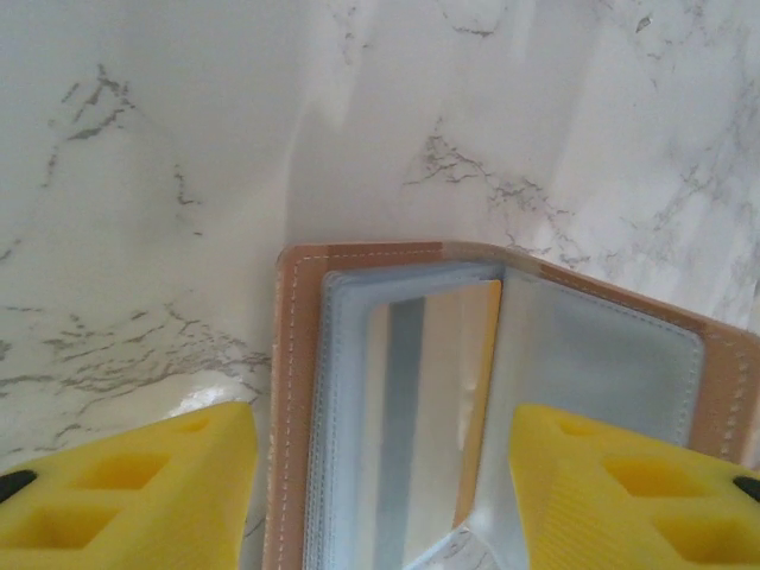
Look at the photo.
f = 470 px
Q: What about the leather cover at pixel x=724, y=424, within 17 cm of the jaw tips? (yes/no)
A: yes
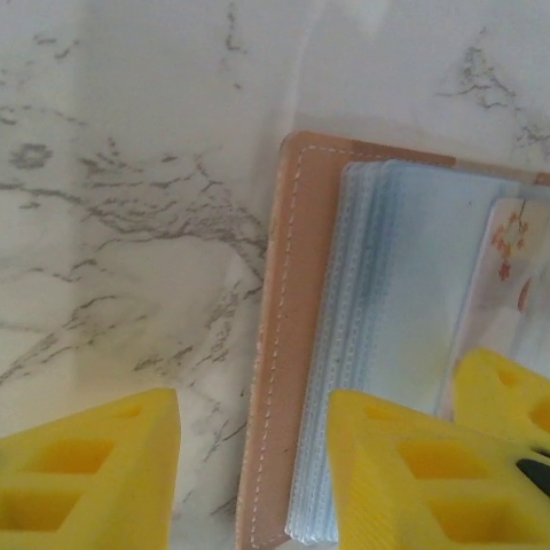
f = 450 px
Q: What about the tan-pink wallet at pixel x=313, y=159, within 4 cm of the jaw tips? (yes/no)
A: no
